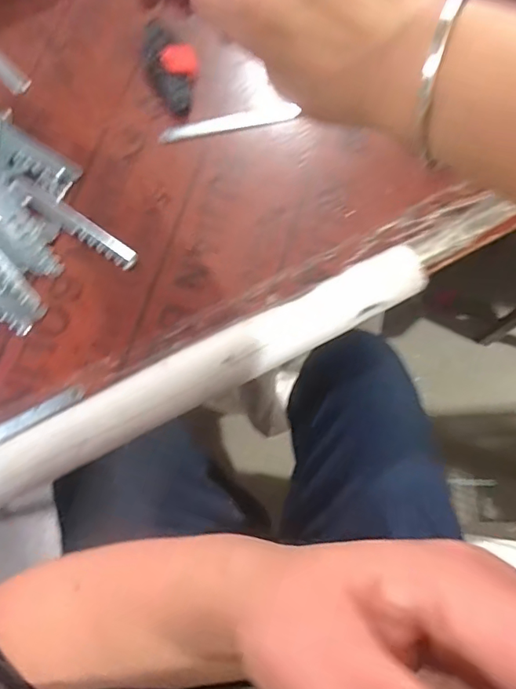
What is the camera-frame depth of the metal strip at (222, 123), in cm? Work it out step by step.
Opposite edges: (159, 138), (301, 109)
Actual size across the view ≈ 14.9 cm
Size in pixels = √((301 - 159)² + (138 - 109)²) = 145 px
Focal length ≈ 490 px
Depth = focal length × actual size / size in pixels = 490 × 14.9 / 145 = 50.4 cm
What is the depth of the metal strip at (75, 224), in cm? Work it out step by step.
Opposite edges: (14, 183), (135, 265)
Actual size across the view ≈ 14.0 cm
Size in pixels = √((135 - 14)² + (265 - 183)²) = 146 px
Depth = focal length × actual size / size in pixels = 490 × 14.0 / 146 = 47.0 cm
